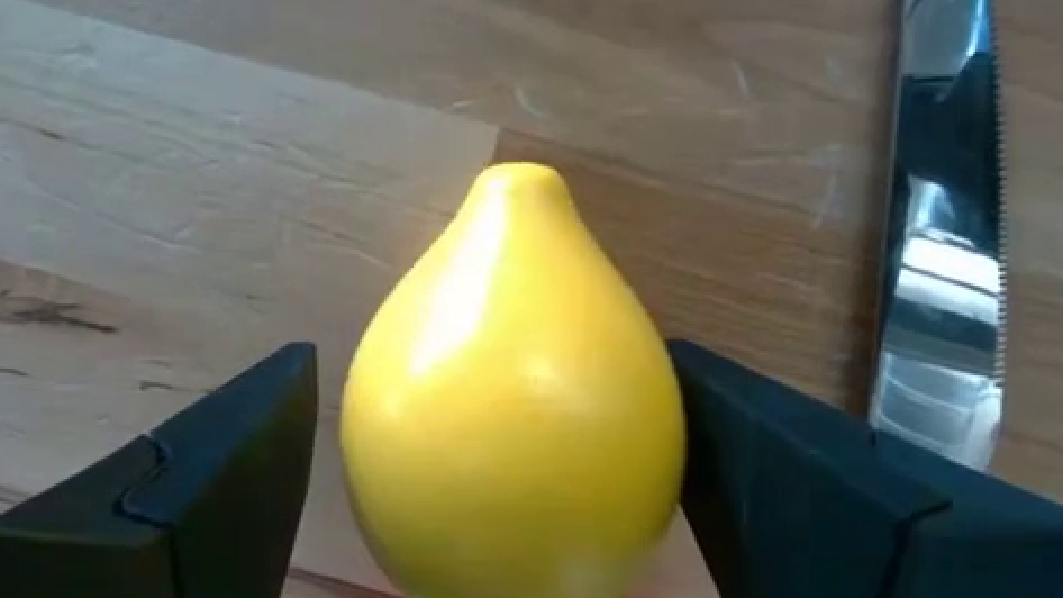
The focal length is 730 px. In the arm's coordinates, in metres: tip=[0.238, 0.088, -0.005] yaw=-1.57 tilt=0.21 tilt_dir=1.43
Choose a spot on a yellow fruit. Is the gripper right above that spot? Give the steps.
Yellow fruit: at (511, 430)
Spot straight below the gripper: (498, 363)
Error right in the image ≈ 0.005 m
Error up in the image ≈ 0.008 m (measured parallel to the ground, though from here the point appears below the landing spot)
Image right, in the arm's axes = (cos(yaw), sin(yaw)) = (cos(-1.57), sin(-1.57)) = (0.001, -1.000)
Image up, in the arm's axes = (-sin(yaw), cos(yaw)) = (1.000, 0.001)
Move = error right * image right + error up * image up = 0.005 * (0.001, -1.000) + 0.008 * (1.000, 0.001) = (0.008, -0.005) m
Goal = tip + move = (0.238, 0.088) + (0.008, -0.005) = (0.246, 0.083) m
Length of the move = sqrt(0.008^2 + (-0.005)^2) = 0.009 m
Lined up (within 0.02 m)? 0.009 < 0.02, so yes
